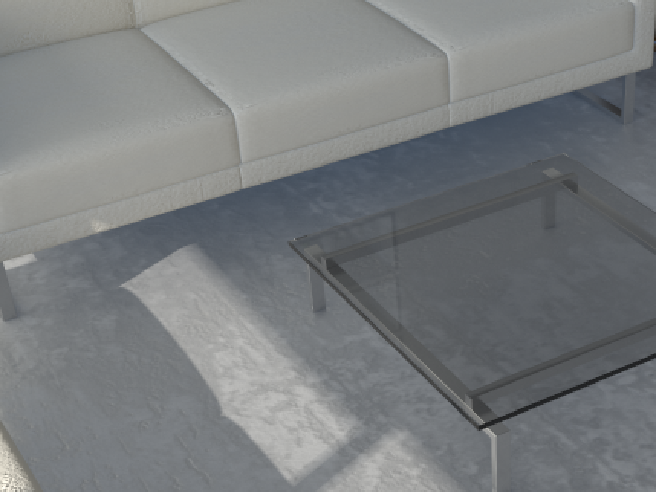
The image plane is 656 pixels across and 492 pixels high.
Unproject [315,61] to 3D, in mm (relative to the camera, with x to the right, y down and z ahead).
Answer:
(-26, -437, 3307)

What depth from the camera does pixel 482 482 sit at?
2519mm

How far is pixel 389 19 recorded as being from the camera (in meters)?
3.53

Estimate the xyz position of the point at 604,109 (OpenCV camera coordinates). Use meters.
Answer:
(0.78, -0.39, 3.82)

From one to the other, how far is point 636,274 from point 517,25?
3.06 ft

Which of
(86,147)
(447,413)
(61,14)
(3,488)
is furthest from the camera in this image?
(61,14)

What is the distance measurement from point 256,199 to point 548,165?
2.59 ft

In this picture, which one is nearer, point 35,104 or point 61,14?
point 35,104

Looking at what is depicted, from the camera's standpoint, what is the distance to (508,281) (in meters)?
2.76

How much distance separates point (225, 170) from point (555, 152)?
95cm

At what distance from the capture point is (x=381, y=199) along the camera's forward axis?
3.49m

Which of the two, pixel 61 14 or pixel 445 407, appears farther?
pixel 61 14

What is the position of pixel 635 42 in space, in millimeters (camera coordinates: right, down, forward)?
(821, -545, 3622)

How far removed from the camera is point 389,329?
8.68ft

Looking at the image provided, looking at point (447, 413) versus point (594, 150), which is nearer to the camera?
point (447, 413)

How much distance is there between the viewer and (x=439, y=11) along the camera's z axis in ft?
11.6

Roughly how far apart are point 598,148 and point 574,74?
0.22 m

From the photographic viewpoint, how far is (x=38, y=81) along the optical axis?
3304mm

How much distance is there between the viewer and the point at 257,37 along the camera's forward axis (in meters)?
3.45

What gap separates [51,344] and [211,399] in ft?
1.44

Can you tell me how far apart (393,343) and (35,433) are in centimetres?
75

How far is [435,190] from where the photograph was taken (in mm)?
3507

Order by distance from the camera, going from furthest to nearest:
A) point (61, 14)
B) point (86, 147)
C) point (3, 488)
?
point (61, 14), point (86, 147), point (3, 488)
